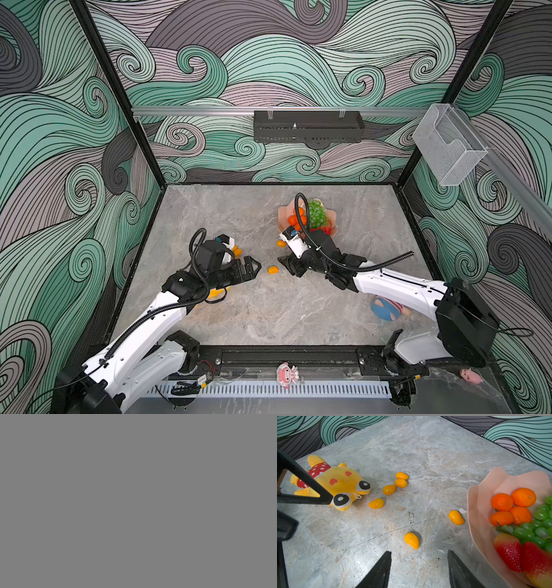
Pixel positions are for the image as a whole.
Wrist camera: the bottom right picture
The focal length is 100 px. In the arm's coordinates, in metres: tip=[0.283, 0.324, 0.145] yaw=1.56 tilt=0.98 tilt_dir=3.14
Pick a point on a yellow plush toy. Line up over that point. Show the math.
Yellow plush toy: at (339, 482)
Going straight down, the gripper lands at: (418, 557)
Error right in the picture ≈ -0.183 m
Error up in the picture ≈ 0.144 m
Picture right, in the arm's axes = (cos(yaw), sin(yaw)) = (cos(1.56), sin(1.56)) = (0.011, 1.000)
Picture up, in the arm's axes = (-sin(yaw), cos(yaw)) = (-1.000, 0.011)
Move = error right · picture right + error up · picture up = -0.183 · (0.011, 1.000) + 0.144 · (-1.000, 0.011) = (-0.146, -0.181) m
Goal = tip + move = (0.283, 0.324) + (-0.146, -0.181) = (0.137, 0.143) m
Distance to move = √((-0.146)² + (-0.181)²) = 0.233 m
Lined up already (within 0.02 m)? 0.233 ≥ 0.02, so no
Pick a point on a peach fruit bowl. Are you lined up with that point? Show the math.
Peach fruit bowl: at (476, 505)
Going straight down, the gripper lands at: (418, 557)
Error right in the picture ≈ 0.138 m
Error up in the picture ≈ 0.100 m
Picture right, in the arm's axes = (cos(yaw), sin(yaw)) = (cos(1.56), sin(1.56)) = (0.011, 1.000)
Picture up, in the arm's axes = (-sin(yaw), cos(yaw)) = (-1.000, 0.011)
Move = error right · picture right + error up · picture up = 0.138 · (0.011, 1.000) + 0.100 · (-1.000, 0.011) = (-0.098, 0.139) m
Goal = tip + move = (0.283, 0.324) + (-0.098, 0.139) = (0.185, 0.463) m
Distance to move = √((-0.098)² + 0.139²) = 0.170 m
Lined up (within 0.02 m)? 0.170 ≥ 0.02, so no
